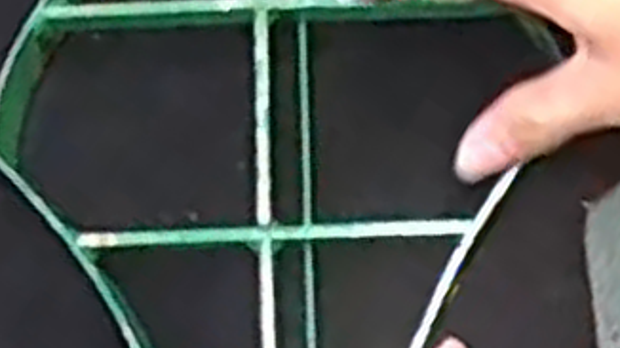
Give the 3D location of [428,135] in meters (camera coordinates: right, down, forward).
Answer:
(0.052, -0.017, 0.584)

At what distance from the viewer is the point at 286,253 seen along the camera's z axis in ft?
1.55

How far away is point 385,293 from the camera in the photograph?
0.47 metres

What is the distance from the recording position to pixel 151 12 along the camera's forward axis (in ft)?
1.62

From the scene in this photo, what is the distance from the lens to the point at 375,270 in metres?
0.47

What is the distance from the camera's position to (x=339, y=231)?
1.543 ft

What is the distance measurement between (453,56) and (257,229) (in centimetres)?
15.0

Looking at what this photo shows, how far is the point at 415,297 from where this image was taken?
0.47 metres

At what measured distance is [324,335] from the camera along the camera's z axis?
47.3 cm

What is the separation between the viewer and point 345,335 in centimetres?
47.2

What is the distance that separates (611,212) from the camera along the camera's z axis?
1.593 ft

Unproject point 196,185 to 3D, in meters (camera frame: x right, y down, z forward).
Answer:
(-0.043, 0.004, 0.511)

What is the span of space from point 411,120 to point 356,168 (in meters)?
0.03

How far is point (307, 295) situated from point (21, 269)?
0.12 m

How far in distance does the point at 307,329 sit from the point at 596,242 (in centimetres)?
11.1

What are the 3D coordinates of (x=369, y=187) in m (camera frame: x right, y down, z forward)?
(0.026, 0.006, 0.587)
